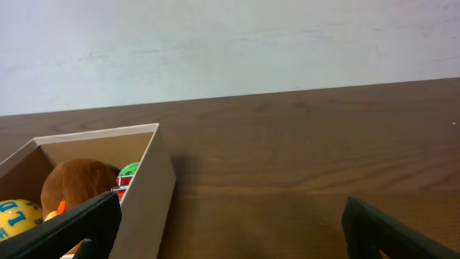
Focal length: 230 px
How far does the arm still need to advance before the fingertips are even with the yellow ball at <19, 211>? ~10.6 cm.
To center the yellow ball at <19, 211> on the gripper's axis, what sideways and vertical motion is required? Left: 21.3 cm, down: 10.4 cm.
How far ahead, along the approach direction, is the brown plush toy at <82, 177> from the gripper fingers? ~14.3 cm.
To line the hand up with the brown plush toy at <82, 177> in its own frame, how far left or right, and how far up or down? Left: 16.6 cm, down: 8.8 cm.
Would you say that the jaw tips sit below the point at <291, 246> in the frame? No.
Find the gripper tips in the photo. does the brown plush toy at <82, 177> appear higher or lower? Higher.
